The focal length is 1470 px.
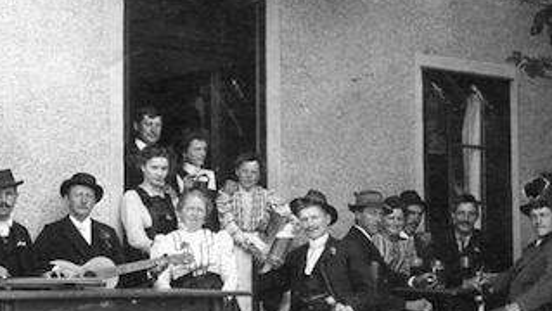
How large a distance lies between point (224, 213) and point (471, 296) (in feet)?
6.34

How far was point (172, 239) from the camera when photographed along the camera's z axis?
31.0 feet

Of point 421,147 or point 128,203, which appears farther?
point 421,147

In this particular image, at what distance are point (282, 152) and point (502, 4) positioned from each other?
3.17 m

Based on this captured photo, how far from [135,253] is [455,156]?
13.1 feet

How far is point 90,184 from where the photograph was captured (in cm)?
946

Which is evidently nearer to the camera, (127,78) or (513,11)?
(127,78)

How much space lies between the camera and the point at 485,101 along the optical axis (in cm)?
1321

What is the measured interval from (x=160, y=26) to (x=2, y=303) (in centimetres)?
354

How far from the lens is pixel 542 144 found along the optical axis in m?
13.7

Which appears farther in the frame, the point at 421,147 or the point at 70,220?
the point at 421,147

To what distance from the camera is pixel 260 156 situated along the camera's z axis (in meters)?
11.0

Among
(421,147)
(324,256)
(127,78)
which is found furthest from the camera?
(421,147)

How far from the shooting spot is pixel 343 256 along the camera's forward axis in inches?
350

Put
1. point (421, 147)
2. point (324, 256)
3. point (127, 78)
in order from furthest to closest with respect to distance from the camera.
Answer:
point (421, 147) > point (127, 78) > point (324, 256)

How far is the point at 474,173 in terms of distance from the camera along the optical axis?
13097 millimetres

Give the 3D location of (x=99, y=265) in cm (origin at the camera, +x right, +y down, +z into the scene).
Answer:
(-109, 68, 902)

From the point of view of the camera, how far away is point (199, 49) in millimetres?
11056

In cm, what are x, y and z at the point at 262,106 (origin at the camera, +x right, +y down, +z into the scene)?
(-11, -38, 1129)

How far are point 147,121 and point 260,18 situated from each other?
170 cm

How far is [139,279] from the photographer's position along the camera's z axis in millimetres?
9604

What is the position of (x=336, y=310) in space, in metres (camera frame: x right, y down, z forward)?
(0.35, 0.91, 8.58)

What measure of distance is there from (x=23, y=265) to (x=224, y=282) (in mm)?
1299
